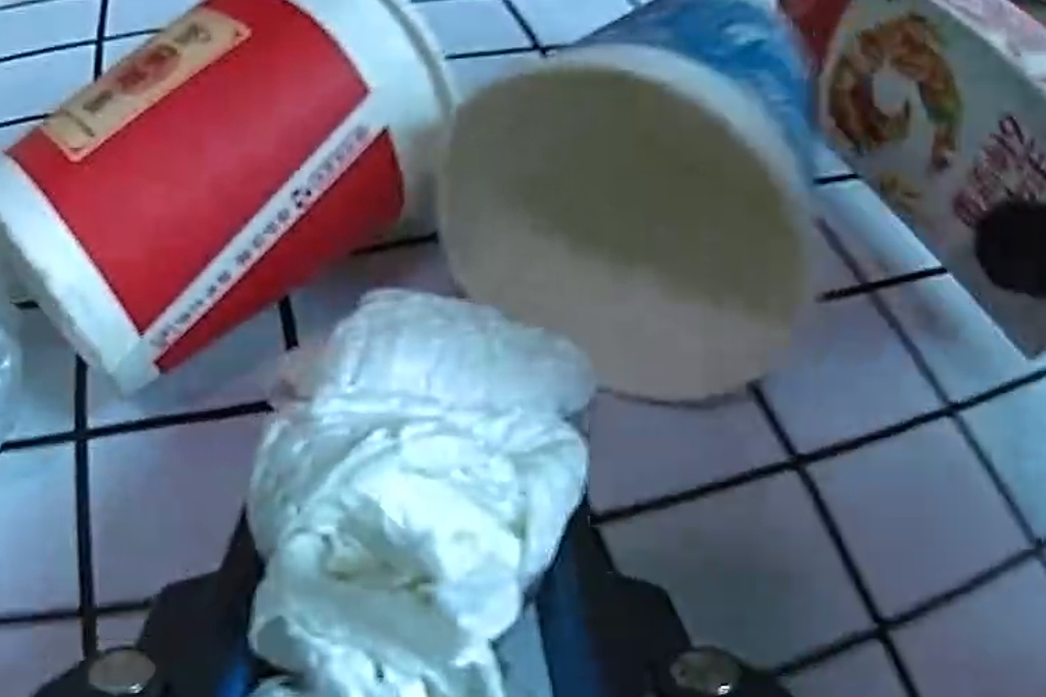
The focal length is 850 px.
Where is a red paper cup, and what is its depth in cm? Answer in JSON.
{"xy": [211, 180], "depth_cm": 14.2}
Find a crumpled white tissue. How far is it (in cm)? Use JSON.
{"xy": [419, 531], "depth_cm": 9.0}
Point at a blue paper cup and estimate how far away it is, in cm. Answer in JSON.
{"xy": [629, 237], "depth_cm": 14.9}
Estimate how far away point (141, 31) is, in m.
0.266
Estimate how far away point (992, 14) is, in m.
0.150
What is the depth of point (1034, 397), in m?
0.164
